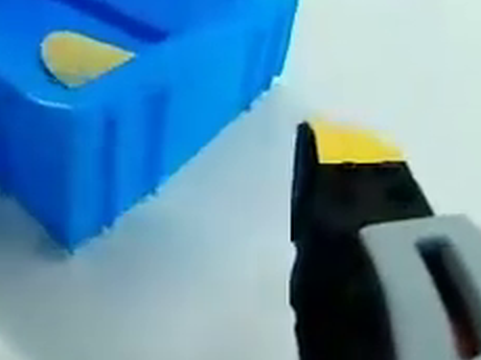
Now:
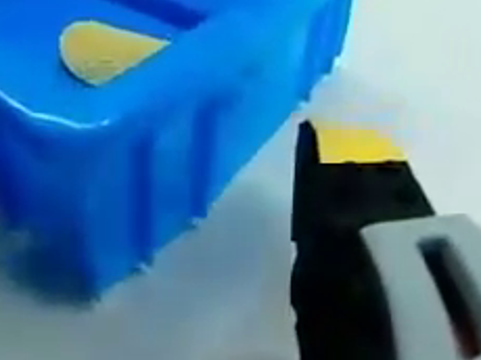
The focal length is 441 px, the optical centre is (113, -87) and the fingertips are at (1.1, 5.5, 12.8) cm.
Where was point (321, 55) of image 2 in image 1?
[261, 74]
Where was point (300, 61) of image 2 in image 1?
[242, 78]
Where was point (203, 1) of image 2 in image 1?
[166, 20]
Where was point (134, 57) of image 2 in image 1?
[105, 66]
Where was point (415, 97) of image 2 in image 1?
[345, 114]
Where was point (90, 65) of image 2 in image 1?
[68, 70]
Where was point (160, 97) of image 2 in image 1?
[125, 100]
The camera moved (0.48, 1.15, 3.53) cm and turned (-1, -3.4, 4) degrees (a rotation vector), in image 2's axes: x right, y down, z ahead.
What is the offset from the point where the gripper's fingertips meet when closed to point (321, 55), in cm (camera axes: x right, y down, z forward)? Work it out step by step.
Match in image 1: (261, 74)
Lens distortion: too large to triangulate
Depth ≈ 15.7 cm
Right of the camera ≈ 8.3 cm
Down from the camera ≈ 5.7 cm
From the fingertips = (right, down, depth) − fingertips = (8.3, 5.7, 15.7) − (1.1, 5.5, 12.8) = (7.2, 0.2, 2.9) cm
Between the fingers? no
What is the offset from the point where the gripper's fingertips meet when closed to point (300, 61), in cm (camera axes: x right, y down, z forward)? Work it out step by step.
Match in image 1: (242, 78)
Lens distortion: too large to triangulate
Depth ≈ 13.7 cm
Right of the camera ≈ 6.4 cm
Down from the camera ≈ 5.1 cm
From the fingertips = (right, down, depth) − fingertips = (6.4, 5.1, 13.7) − (1.1, 5.5, 12.8) = (5.3, -0.4, 0.9) cm
Between the fingers? no
